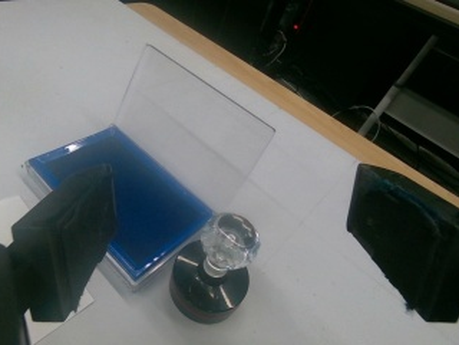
Edge to edge, how wide is the faceted crystal ball in centimetres? 3.2
Report the depth value at the faceted crystal ball. Report lengths in centimetres. 17.3
